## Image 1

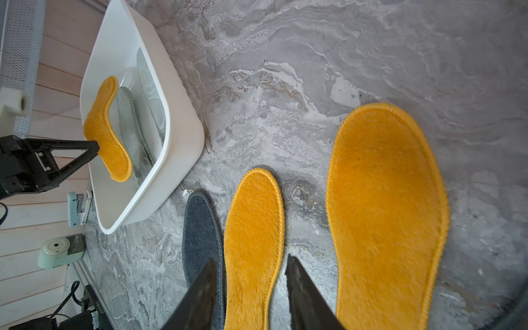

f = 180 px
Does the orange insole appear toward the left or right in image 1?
right
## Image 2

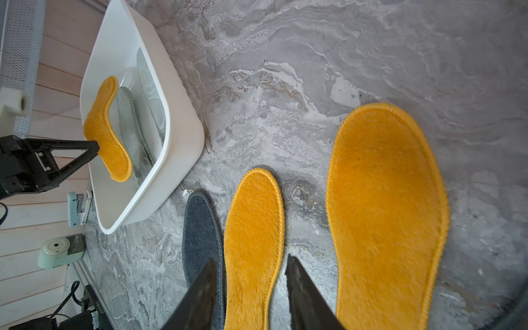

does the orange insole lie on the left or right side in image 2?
right
